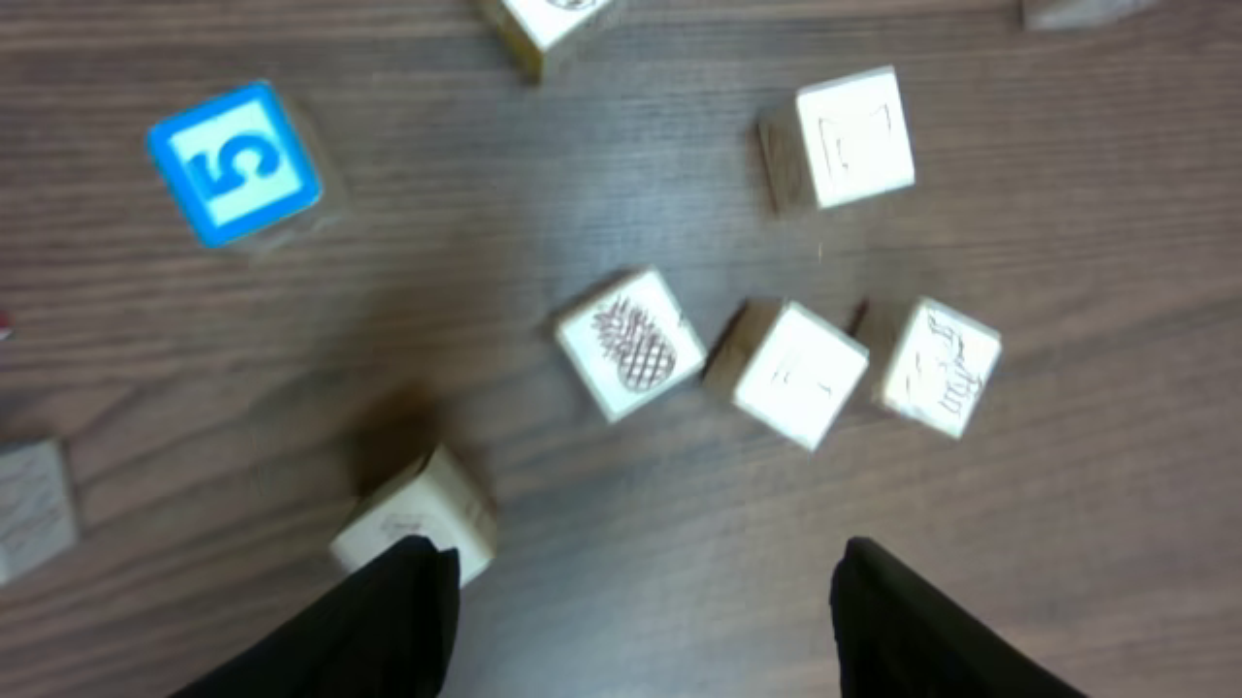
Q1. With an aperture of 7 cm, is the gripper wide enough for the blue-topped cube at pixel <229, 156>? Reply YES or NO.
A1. YES

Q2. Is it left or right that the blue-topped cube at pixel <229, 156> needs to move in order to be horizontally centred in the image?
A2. Right

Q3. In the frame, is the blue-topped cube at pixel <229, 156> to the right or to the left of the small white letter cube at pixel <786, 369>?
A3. Left

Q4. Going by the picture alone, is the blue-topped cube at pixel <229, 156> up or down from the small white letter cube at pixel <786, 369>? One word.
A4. Up

